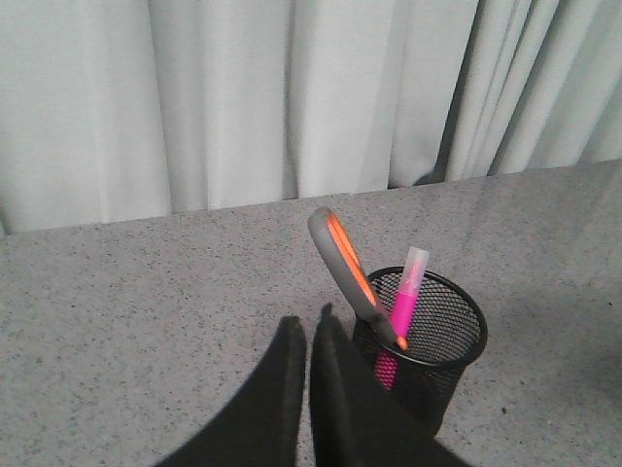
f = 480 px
Of the scissors at column 347, row 269 and the pen at column 406, row 299, the shallower in depth is the scissors.
The scissors at column 347, row 269 and the point at column 182, row 199 sit about 13.0 inches from each other.
The bin at column 468, row 349 appears at a camera distance of 12.3 inches.
Out of the point at column 509, row 323 and the point at column 182, row 199, the one further from the camera is the point at column 182, row 199.
Between the point at column 544, row 74 and the point at column 50, row 263, the nearer to the camera turns out to be the point at column 50, row 263.
Measured from the camera, the farther of the point at column 510, row 145 and the point at column 259, row 130 is the point at column 510, row 145.
The distance between the lens and the point at column 600, row 25 is 25.8 inches.
